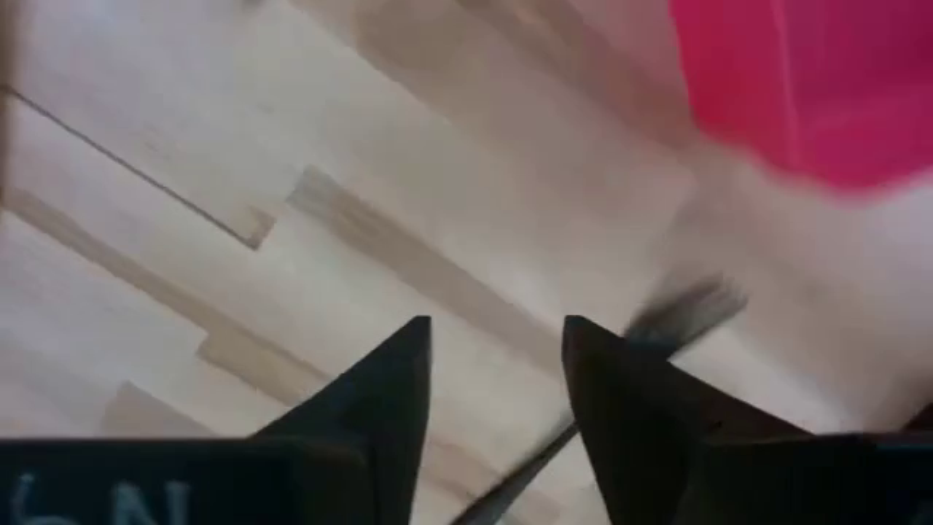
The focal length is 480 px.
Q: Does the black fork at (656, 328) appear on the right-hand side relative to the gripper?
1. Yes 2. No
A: 1
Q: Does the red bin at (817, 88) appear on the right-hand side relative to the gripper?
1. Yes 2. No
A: 1
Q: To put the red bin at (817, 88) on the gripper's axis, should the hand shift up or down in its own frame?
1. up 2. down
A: 1
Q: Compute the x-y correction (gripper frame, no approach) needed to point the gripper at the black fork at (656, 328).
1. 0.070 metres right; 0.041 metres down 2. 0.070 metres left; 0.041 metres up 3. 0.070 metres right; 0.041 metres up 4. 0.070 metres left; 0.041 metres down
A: 1
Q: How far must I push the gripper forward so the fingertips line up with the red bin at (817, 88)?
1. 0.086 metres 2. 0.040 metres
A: 1
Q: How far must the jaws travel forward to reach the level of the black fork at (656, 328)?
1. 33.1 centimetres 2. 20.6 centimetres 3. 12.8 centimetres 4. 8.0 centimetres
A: 4
